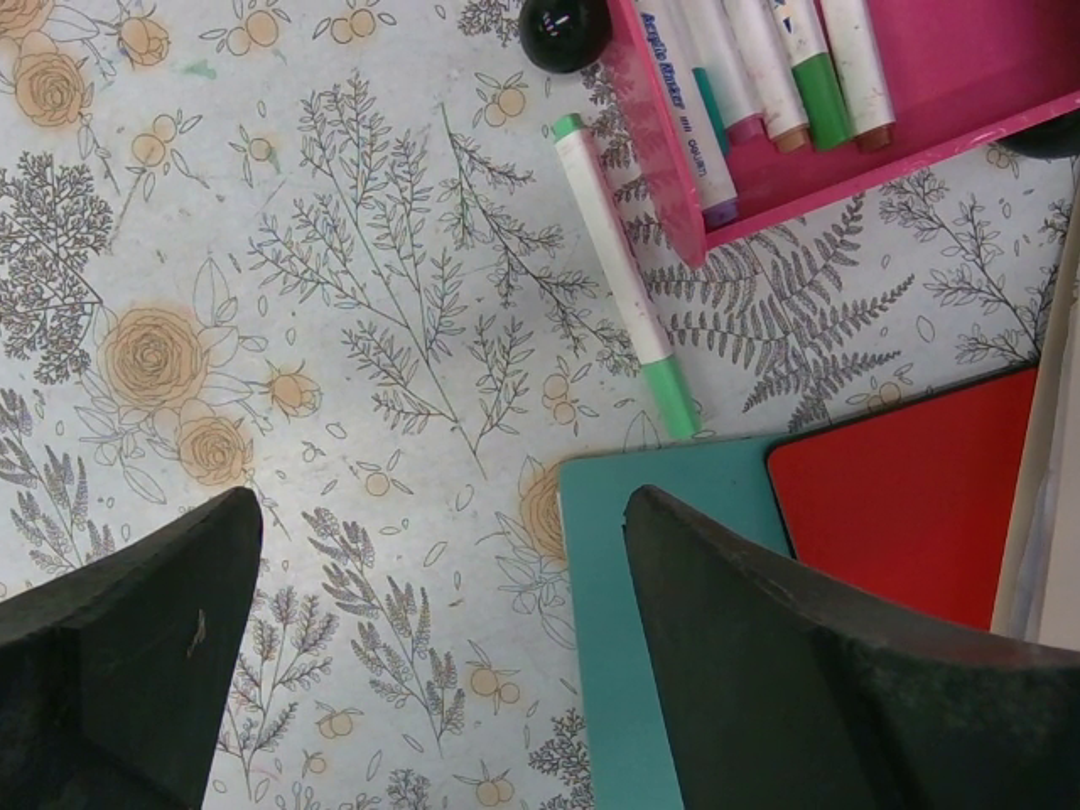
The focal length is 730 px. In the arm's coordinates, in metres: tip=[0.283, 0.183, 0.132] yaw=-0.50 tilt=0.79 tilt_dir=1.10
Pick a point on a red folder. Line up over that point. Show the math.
Red folder: at (893, 485)
Spot straight below the gripper: (455, 434)
Gap right in the image ≈ 0.159 m
Gap up in the image ≈ -0.018 m
Image right, in the arm's axes = (cos(yaw), sin(yaw)) = (cos(-0.50), sin(-0.50)) = (0.878, -0.479)
Image up, in the arm's axes = (-sin(yaw), cos(yaw)) = (0.479, 0.878)
Move = gap right × image right + gap up × image up = 0.159 × (0.878, -0.479) + (-0.018) × (0.479, 0.878) = (0.131, -0.092) m
New position = tip + move = (0.283, 0.183) + (0.131, -0.092) = (0.414, 0.091) m
Distance to move = √(0.131² + (-0.092)²) = 0.160 m
Already lined up (within 0.02 m)? 0.160 ≥ 0.02, so no
